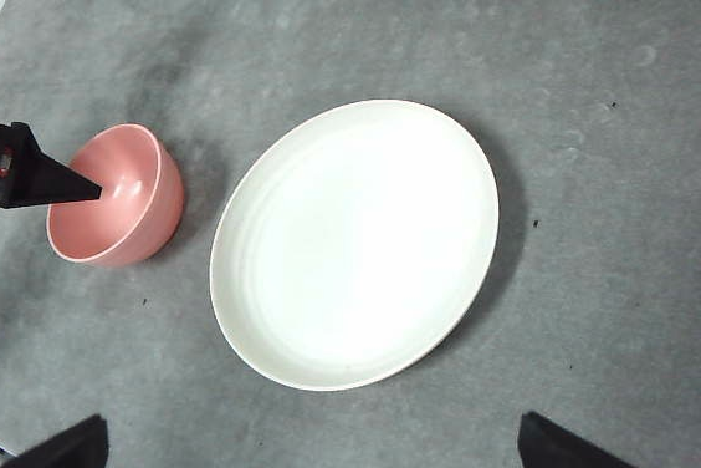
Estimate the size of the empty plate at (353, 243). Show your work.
Actual span ≈ 19.9 cm
Edge pixels: (241, 359), (468, 132)
Span in pixels = √((468 - 241)² + (359 - 132)²) = 321 px
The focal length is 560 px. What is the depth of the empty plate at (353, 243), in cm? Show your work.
Distance = focal length × actual span / span in pixels = 560 × 19.9 / 321 = 34.7 cm
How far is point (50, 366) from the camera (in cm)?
48.4
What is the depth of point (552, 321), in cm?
30.5
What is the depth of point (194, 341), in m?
0.418
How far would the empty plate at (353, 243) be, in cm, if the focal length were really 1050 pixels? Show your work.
Distance = focal length × actual span / span in pixels = 1050 × 19.9 / 321 = 65.1 cm
